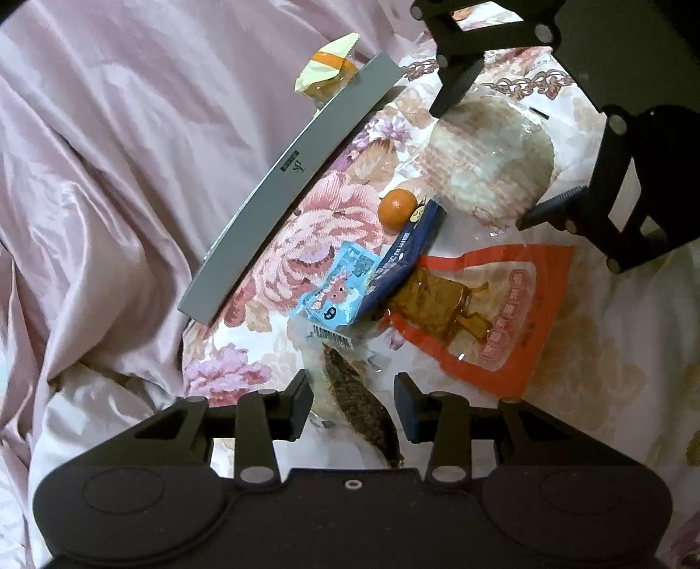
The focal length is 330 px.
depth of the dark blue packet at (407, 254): 23.1 centimetres
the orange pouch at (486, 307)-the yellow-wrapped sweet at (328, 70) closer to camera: the orange pouch
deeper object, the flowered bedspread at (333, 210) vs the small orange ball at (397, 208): the flowered bedspread
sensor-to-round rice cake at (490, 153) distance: 14.5 centimetres
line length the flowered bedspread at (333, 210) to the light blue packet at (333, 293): 8.5 centimetres
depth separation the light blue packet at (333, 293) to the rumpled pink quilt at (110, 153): 10.0 centimetres
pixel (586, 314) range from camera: 13.0 centimetres
